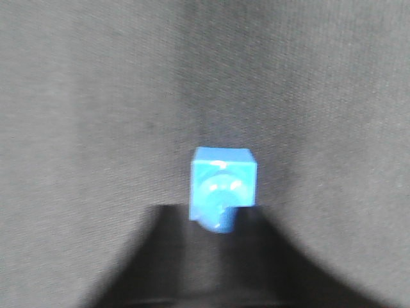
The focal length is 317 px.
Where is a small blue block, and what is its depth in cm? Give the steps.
Position in the image: (223, 183)
Edge pixels: (190, 188), (255, 191)
Apparent span = √((255 − 190)² + (191 − 188)²) = 65 px
True span ≈ 3.2 cm
Distance from the camera = focal length × true span ÷ apparent span = 317 × 3.2 ÷ 65 = 15.6 cm
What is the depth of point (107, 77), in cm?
18.5
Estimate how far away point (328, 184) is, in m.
0.20
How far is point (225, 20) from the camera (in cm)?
17.8
